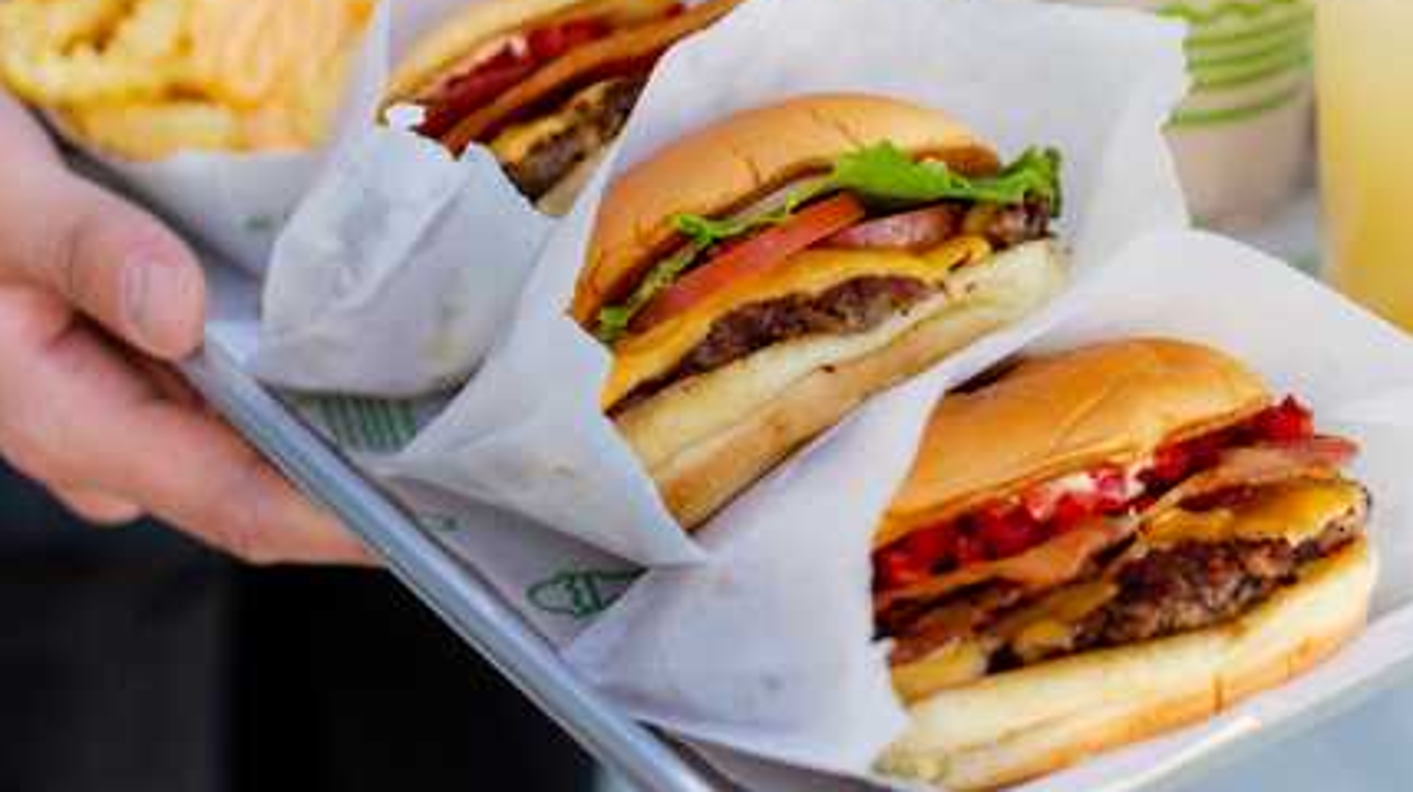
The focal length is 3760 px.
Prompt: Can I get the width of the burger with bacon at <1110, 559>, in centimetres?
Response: 8.3 centimetres.

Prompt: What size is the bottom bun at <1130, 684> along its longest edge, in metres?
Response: 0.083 metres.

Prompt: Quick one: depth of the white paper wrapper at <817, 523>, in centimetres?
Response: 60.5 centimetres.

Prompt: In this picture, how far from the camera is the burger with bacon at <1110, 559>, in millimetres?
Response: 616 millimetres.

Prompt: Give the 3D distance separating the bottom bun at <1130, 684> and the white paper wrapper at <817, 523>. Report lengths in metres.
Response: 0.057 metres.

